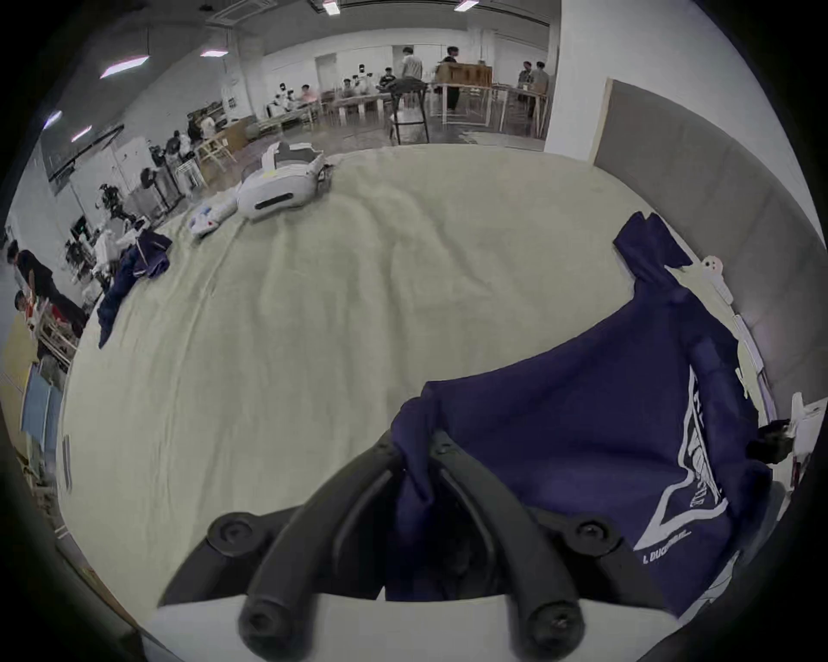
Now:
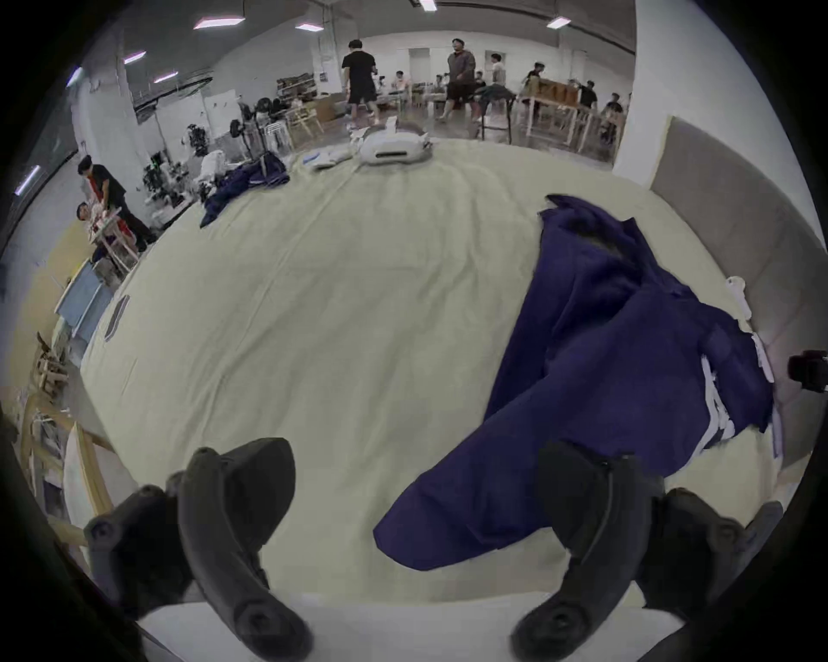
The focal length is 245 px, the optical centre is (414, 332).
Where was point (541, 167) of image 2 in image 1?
[471, 169]
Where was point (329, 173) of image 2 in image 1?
[209, 243]
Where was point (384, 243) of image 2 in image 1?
[268, 391]
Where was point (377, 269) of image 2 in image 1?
[267, 448]
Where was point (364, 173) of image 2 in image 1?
[246, 237]
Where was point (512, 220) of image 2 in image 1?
[448, 286]
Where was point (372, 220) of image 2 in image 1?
[249, 340]
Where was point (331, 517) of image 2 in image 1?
out of view
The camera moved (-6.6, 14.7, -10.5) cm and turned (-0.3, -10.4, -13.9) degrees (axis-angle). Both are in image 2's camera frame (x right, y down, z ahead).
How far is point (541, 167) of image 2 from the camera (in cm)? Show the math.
Same point in image 1: (471, 169)
Lens distortion: too large to triangulate
Depth by eye ≈ 52.8 cm
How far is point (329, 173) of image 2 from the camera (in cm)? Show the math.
Same point in image 1: (209, 243)
Lens distortion: too large to triangulate
Depth by eye ≈ 52.4 cm
